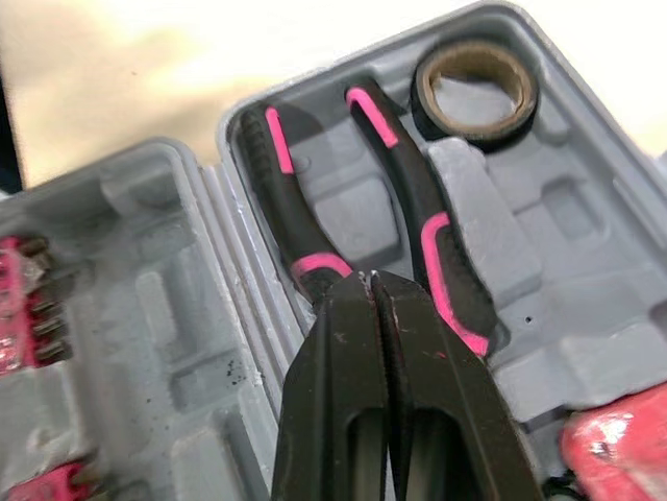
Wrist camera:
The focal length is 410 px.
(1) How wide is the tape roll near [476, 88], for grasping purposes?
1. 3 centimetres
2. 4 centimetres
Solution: 2
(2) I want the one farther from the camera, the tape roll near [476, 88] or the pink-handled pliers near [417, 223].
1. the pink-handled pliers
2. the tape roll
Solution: 2
